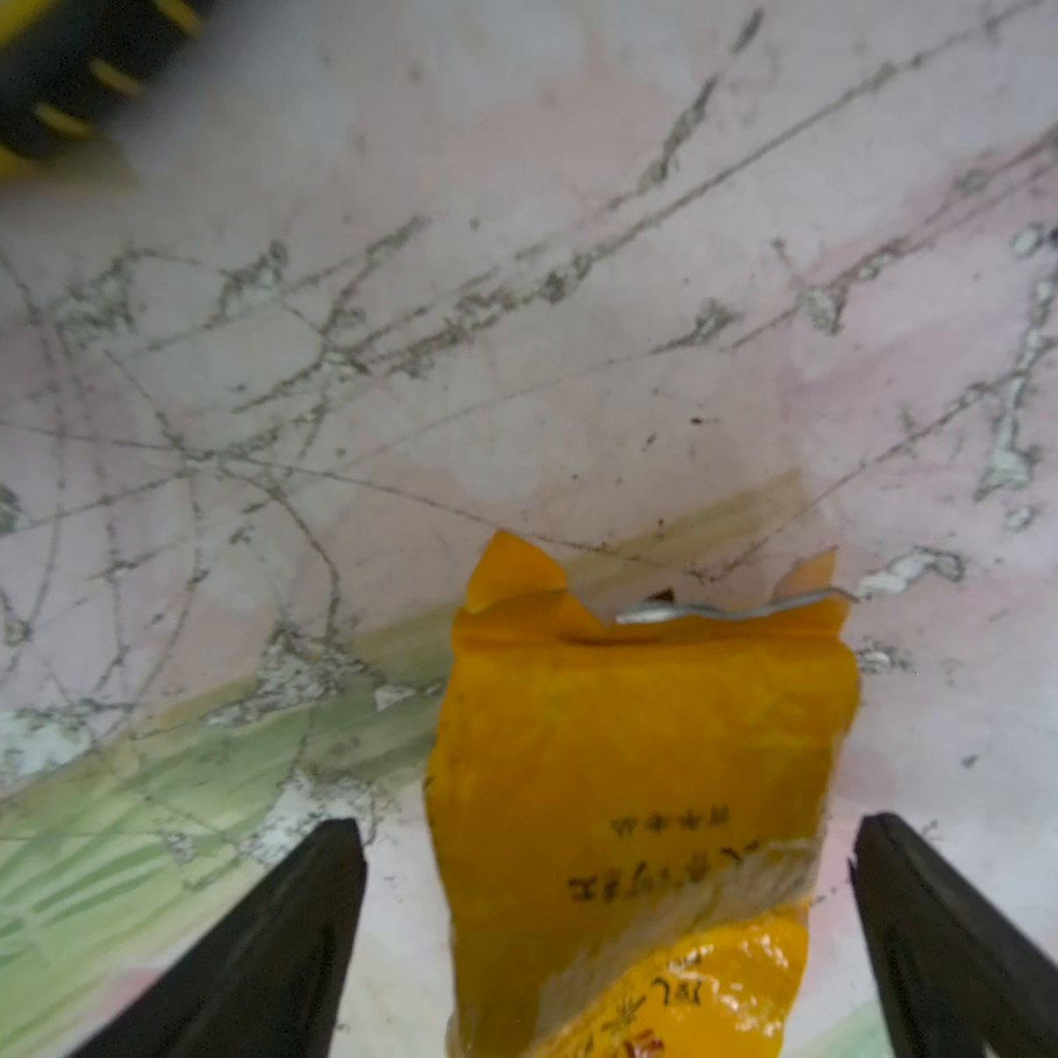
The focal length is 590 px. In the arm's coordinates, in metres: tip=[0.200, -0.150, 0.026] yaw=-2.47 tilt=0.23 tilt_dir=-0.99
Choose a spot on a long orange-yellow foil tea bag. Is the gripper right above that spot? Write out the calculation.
Long orange-yellow foil tea bag: pixel (634, 758)
Going straight down, the gripper lands at: (608, 850)
Offset right in the picture: about 0.003 m
Offset up in the picture: about 0.026 m
Picture right, in the arm's axes = (cos(yaw), sin(yaw)) = (cos(-2.47), sin(-2.47)) = (-0.783, -0.622)
Picture up, in the arm's axes = (-sin(yaw), cos(yaw)) = (0.622, -0.783)
Move = offset right * picture right + offset up * picture up = 0.003 * (-0.783, -0.622) + 0.026 * (0.622, -0.783) = (0.014, -0.022) m
Goal = tip + move = (0.200, -0.150) + (0.014, -0.022) = (0.214, -0.172) m
Distance to move = sqrt(0.014^2 + (-0.022)^2) = 0.026 m
Lined up (within 0.02 m)? 0.026 >= 0.02, so no
